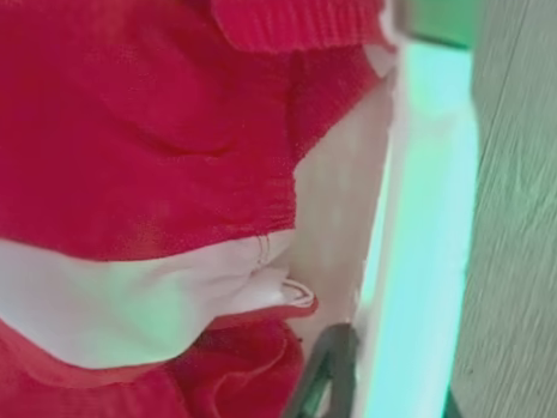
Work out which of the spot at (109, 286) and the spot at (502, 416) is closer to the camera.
The spot at (109, 286).
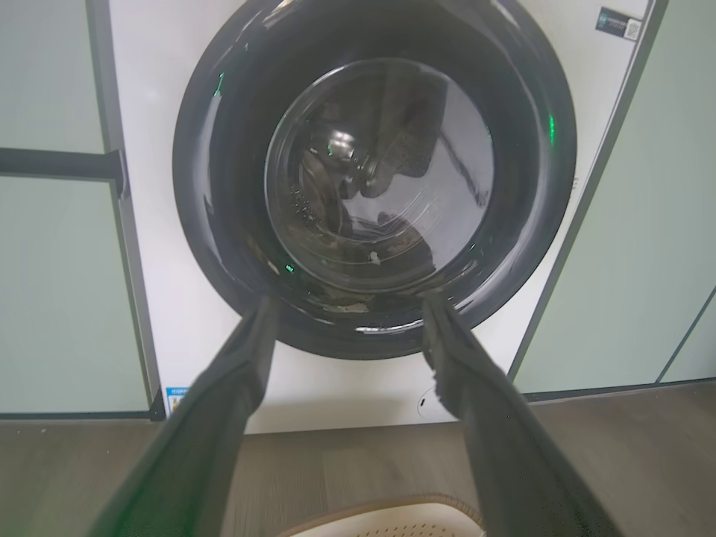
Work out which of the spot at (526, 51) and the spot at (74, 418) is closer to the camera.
The spot at (526, 51).
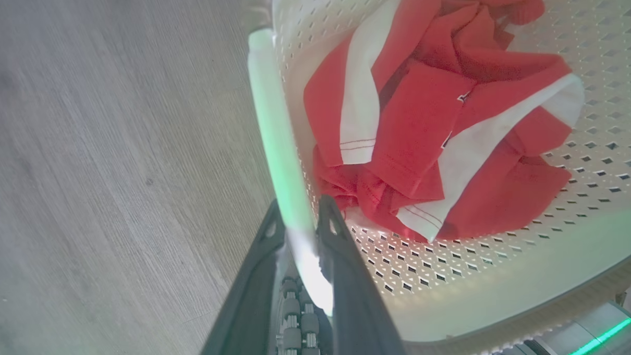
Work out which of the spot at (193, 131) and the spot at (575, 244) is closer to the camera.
The spot at (575, 244).
